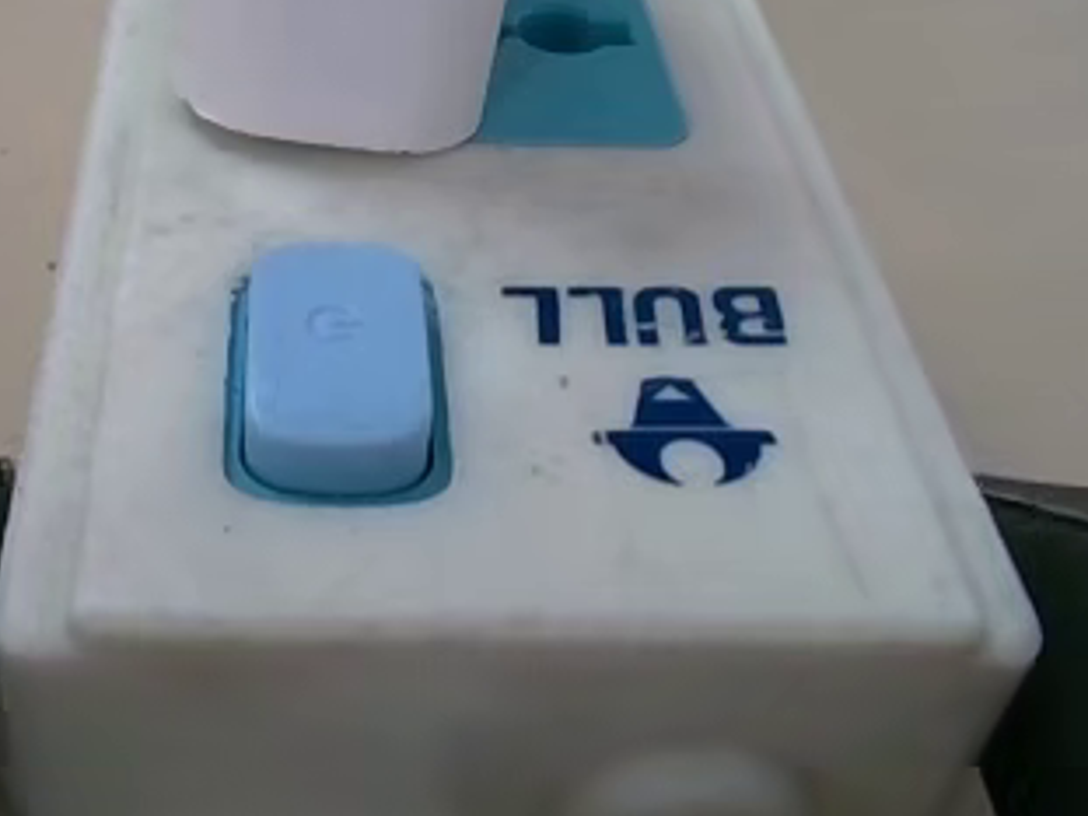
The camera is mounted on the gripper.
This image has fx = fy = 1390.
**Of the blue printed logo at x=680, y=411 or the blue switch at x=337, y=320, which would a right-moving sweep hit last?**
The blue printed logo

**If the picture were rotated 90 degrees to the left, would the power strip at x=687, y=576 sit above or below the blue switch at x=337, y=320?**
Above

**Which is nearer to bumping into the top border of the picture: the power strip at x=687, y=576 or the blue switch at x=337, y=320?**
The blue switch

